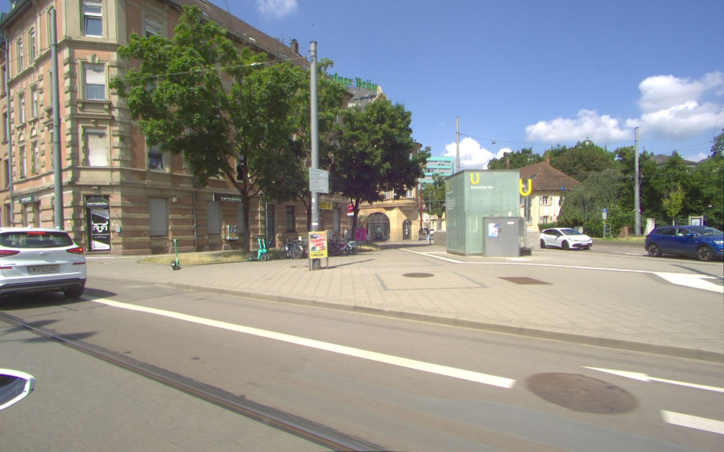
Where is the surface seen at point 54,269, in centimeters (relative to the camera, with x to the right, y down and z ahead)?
(-636, 72, 764)

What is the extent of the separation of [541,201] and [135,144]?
58.3 meters

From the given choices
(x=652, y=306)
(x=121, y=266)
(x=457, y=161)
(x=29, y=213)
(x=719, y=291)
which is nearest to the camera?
(x=652, y=306)

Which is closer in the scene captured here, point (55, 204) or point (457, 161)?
point (55, 204)

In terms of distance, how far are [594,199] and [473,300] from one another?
2066 inches

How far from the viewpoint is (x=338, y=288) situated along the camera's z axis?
8838 mm

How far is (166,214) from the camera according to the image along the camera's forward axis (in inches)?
936

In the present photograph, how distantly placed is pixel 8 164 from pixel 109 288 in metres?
27.3

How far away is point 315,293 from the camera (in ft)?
27.3

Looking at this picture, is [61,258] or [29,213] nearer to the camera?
[61,258]

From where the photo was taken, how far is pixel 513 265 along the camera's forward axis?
12936 mm

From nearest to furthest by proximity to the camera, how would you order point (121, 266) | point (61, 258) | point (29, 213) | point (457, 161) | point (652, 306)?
1. point (652, 306)
2. point (61, 258)
3. point (121, 266)
4. point (29, 213)
5. point (457, 161)

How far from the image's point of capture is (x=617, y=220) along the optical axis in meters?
46.0

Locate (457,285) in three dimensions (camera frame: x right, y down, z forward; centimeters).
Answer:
(234, 124, 908)

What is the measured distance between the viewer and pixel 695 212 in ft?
154

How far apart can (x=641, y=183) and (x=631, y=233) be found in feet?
19.7

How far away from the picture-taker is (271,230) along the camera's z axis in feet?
103

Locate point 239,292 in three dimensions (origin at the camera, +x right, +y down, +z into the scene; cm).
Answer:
(-297, 138, 894)

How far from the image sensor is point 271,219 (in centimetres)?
3138

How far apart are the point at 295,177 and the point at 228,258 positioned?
7.68 meters

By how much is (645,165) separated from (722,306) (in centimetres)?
4802

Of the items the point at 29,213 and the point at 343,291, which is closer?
the point at 343,291

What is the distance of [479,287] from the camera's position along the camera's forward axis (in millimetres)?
8817
